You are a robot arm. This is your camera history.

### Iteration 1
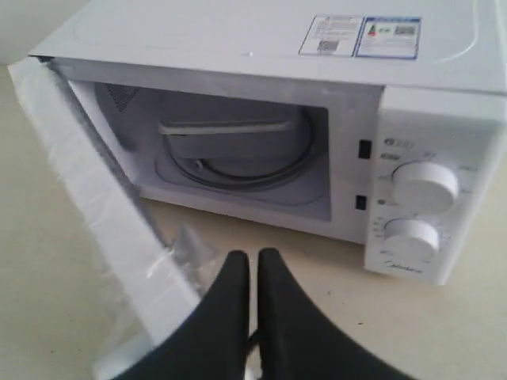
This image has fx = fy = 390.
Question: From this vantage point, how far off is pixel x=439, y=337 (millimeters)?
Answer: Close to 396 mm.

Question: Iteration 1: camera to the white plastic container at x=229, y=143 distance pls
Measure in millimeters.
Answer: It's roughly 505 mm from the lens.


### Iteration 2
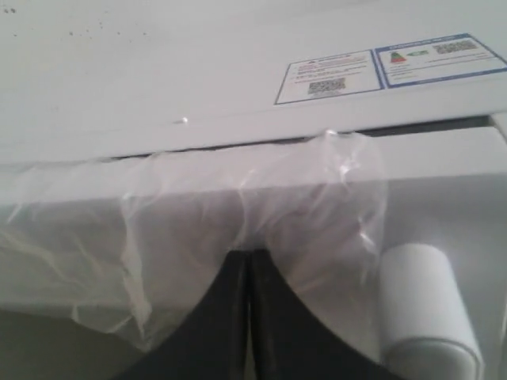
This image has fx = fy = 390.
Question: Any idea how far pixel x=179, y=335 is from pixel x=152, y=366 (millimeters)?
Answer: The distance is about 11 mm.

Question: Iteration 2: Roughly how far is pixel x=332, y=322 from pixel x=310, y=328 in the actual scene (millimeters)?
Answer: It comes to 47 mm.

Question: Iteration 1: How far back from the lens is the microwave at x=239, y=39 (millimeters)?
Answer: It's 349 mm away.

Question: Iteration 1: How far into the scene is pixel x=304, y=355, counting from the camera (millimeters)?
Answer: Close to 65 mm.

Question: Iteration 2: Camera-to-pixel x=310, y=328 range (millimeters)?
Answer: Roughly 75 mm.

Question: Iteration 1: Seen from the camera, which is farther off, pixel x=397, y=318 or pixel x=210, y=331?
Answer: The more distant is pixel x=397, y=318.

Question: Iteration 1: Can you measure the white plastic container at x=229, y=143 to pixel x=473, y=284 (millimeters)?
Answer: The distance is about 322 mm.

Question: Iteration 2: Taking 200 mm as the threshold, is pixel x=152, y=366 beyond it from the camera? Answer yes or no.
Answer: no

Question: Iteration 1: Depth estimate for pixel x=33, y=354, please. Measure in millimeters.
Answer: 454 mm from the camera.

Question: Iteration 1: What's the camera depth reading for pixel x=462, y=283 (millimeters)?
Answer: 431 mm or so.

